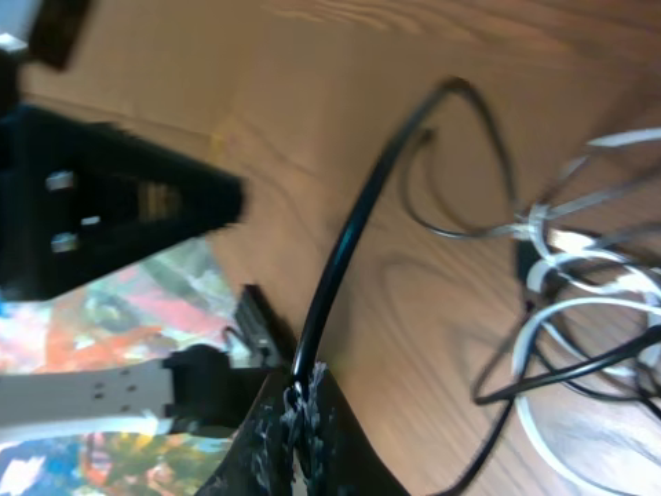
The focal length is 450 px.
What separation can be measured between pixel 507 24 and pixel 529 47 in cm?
3.3

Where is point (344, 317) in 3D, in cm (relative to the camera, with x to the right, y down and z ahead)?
(1.4, 7.5, 48.9)

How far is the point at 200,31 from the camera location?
0.799m

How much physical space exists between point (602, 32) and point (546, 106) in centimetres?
5.2

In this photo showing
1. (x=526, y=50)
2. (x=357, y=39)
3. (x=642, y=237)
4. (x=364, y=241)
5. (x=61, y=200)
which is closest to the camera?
(x=61, y=200)

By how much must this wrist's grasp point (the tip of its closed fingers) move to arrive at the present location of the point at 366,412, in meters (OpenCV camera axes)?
(0.044, 0.127, 0.348)

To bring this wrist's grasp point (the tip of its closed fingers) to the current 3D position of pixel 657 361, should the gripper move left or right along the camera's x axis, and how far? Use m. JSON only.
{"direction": "right", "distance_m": 0.184}

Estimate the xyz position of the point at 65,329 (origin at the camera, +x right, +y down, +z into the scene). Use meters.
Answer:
(-0.598, 0.185, 0.953)

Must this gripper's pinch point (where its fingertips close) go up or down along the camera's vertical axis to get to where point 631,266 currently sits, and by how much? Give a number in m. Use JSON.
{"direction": "up", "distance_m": 0.024}

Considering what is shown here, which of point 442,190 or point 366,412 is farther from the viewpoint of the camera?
point 366,412

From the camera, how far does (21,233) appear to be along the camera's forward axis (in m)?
0.138

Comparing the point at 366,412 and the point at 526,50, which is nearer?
the point at 526,50

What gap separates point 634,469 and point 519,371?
0.078 m

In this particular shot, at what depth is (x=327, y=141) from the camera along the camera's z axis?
0.558m

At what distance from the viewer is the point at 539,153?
0.325 m

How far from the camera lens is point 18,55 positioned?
0.515 feet

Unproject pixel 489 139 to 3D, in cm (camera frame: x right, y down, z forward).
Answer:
(12.3, -8.5, 36.1)

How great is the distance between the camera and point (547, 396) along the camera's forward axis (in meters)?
0.302

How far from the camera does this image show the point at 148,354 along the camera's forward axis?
1.075 m

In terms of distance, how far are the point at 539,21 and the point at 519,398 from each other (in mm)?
269

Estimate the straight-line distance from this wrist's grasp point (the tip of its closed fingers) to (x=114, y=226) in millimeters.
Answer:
100

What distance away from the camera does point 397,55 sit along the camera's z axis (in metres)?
0.465

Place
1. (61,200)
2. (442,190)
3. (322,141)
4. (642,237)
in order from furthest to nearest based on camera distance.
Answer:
(322,141), (442,190), (642,237), (61,200)

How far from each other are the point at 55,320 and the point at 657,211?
105.2 centimetres

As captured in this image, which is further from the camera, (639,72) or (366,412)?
(366,412)

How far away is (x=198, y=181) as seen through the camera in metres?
0.160
